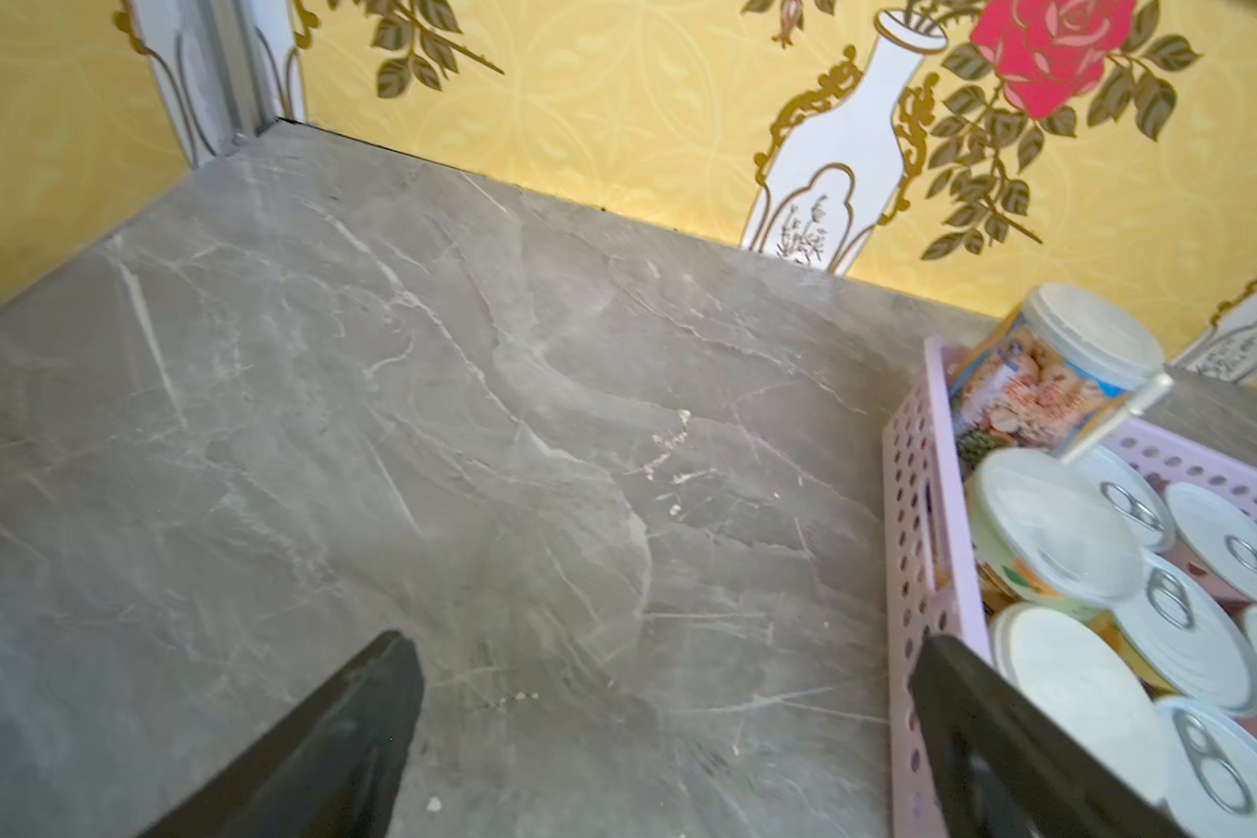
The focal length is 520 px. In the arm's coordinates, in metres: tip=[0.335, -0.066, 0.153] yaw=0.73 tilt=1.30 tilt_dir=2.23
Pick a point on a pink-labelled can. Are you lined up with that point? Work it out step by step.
Pink-labelled can: pixel (1235, 561)
Going straight down, the gripper lands at: (556, 820)
Gap right in the image ≈ 0.362 m
Gap up in the image ≈ 0.112 m
Image right, in the arm's axes = (cos(yaw), sin(yaw)) = (cos(0.73), sin(0.73)) = (0.745, 0.667)
Image up, in the arm's axes = (-sin(yaw), cos(yaw)) = (-0.667, 0.745)
Move = gap right * image right + gap up * image up = 0.362 * (0.745, 0.667) + 0.112 * (-0.667, 0.745) = (0.195, 0.325) m
New position = tip + move = (0.335, -0.066) + (0.195, 0.325) = (0.530, 0.259) m
Distance to move = sqrt(0.195^2 + 0.325^2) = 0.379 m
Lined up (within 0.02 m)? 0.379 >= 0.02, so no
